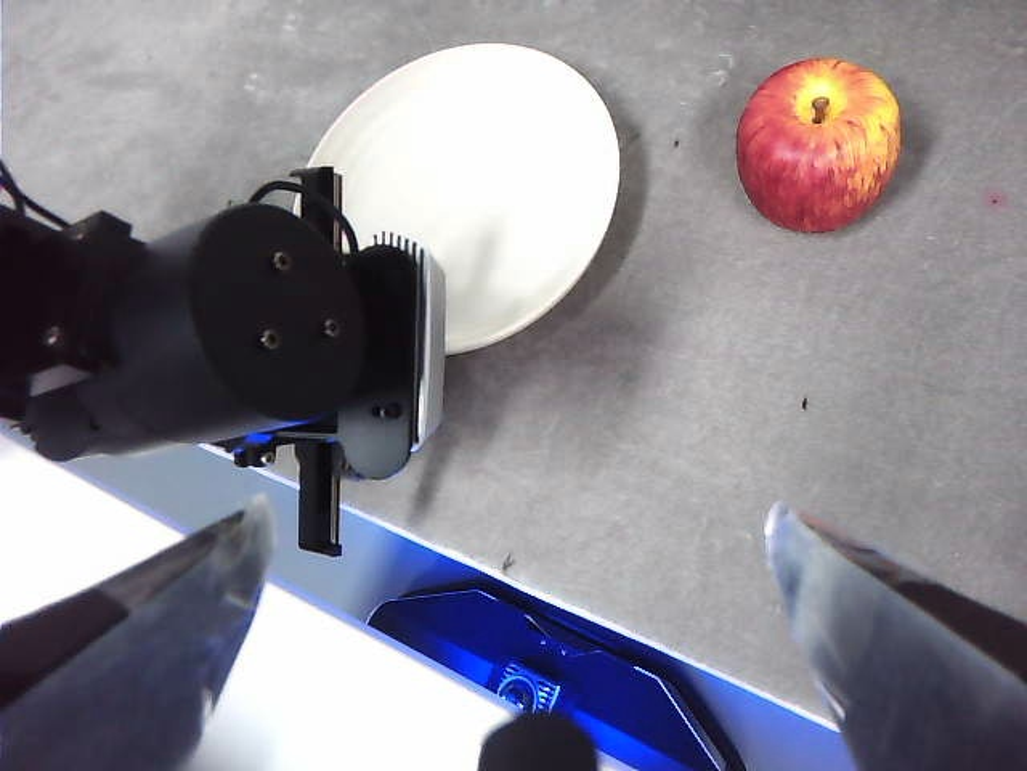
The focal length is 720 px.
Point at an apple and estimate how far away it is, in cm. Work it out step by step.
Position in the image: (819, 127)
Opposite edges: (818, 58), (818, 230)
Size in the image = 230 − 58 = 172 px
Physical size ≈ 7.5 cm
Depth = focal length × physical size / size in the image = 720 × 7.5 / 172 = 31.4 cm
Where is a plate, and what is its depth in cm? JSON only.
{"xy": [478, 153], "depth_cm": 44.3}
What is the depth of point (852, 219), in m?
0.344
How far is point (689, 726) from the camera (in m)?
0.875
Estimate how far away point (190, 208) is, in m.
0.502
